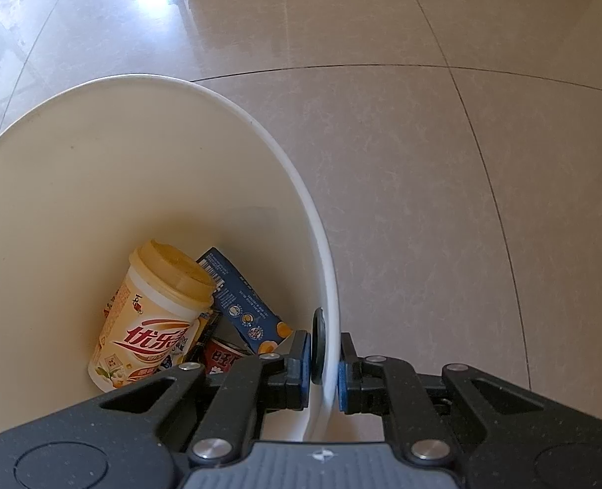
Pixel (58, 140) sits 6.3 inches from the camera.
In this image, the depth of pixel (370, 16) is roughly 21.2 inches.
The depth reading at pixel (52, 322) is 8.4 inches.
